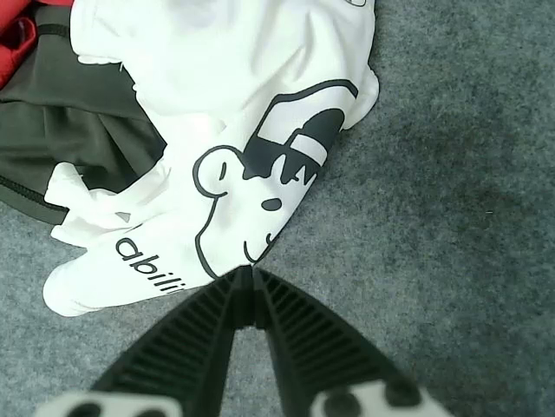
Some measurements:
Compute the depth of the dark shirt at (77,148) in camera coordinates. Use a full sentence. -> The dark shirt at (77,148) sits 22.9 cm from the camera.
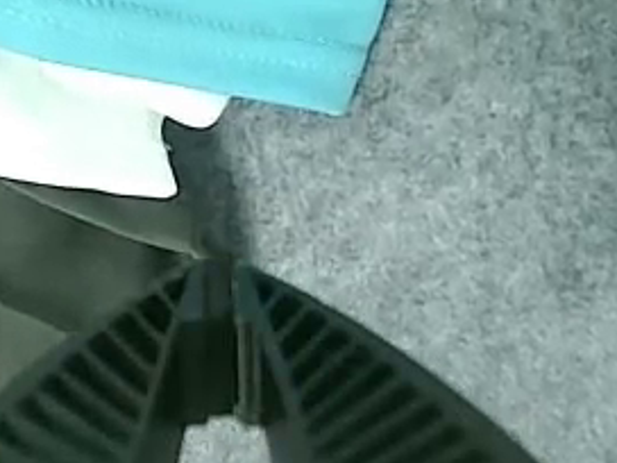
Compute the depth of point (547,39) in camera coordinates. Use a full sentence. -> Point (547,39) sits 24.7 cm from the camera.
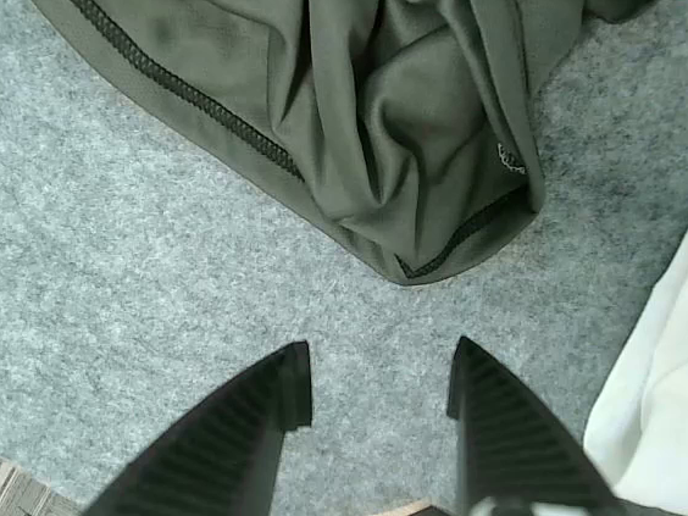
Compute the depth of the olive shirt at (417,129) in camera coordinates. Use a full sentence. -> The olive shirt at (417,129) sits 18.4 cm from the camera.
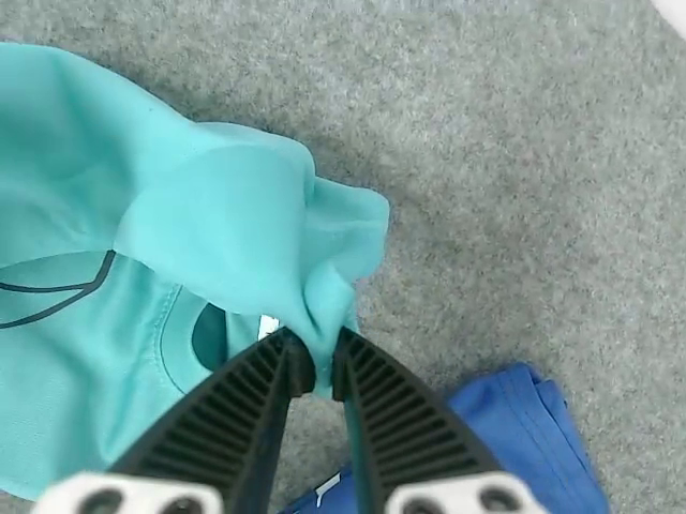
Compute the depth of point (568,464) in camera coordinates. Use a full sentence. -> Point (568,464) sits 28.5 cm from the camera.
